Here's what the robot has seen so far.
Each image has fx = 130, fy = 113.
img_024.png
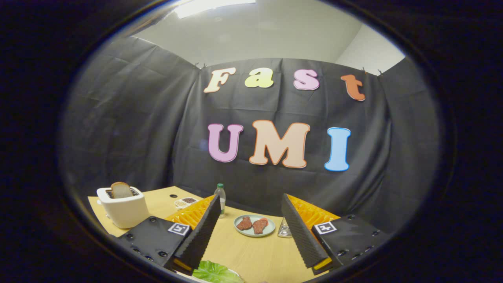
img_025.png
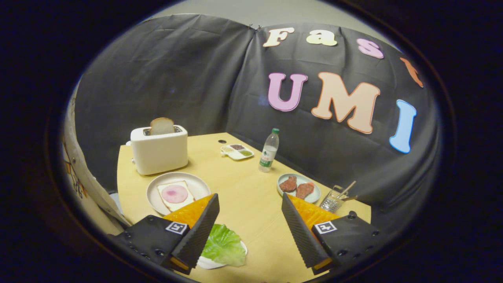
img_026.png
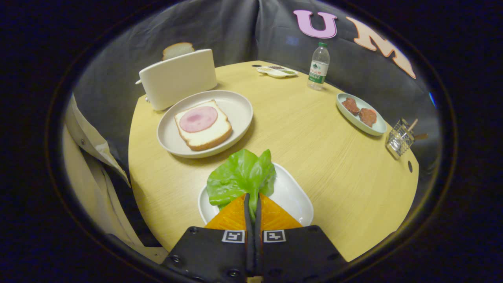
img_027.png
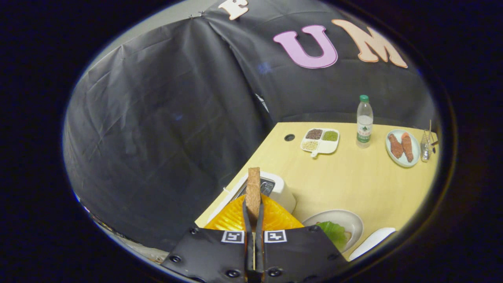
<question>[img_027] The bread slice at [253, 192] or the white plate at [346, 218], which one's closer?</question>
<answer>The bread slice is nearer the lens.</answer>
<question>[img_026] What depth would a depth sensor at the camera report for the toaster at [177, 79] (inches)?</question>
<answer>Around 9.9 inches.</answer>
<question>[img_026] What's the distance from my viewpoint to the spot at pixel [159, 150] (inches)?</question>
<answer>Depth: 8.7 inches.</answer>
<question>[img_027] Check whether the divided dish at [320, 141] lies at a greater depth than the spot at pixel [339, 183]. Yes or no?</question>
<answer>Yes</answer>
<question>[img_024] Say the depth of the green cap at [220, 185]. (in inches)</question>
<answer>Approximately 22.9 inches.</answer>
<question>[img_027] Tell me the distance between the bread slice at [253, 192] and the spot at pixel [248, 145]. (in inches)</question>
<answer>It's about 30.3 inches.</answer>
